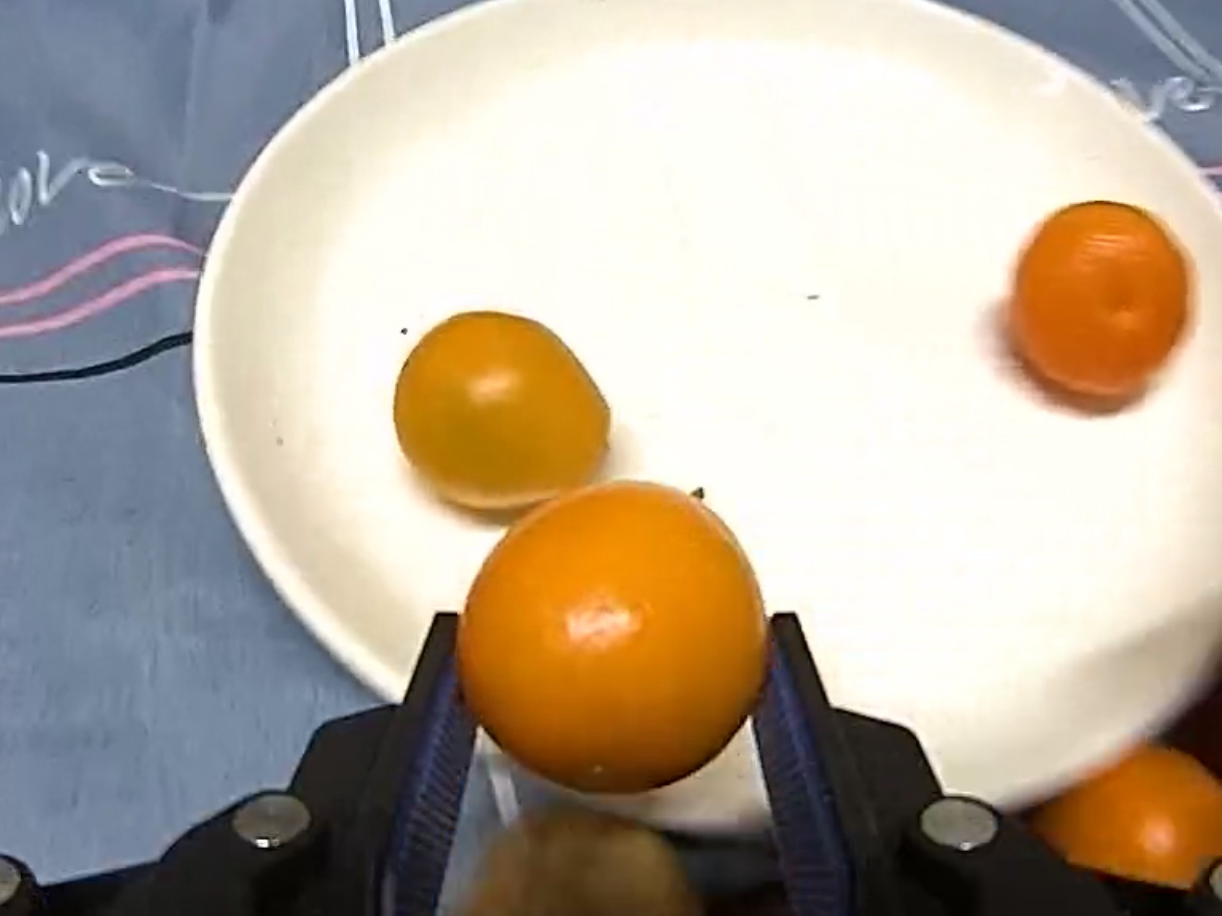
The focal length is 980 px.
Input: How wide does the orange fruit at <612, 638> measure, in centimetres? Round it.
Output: That'd be about 3 centimetres.
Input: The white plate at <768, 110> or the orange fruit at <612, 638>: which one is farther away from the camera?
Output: It's the white plate.
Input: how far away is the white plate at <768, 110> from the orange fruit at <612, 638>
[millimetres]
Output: The distance is about 220 millimetres.
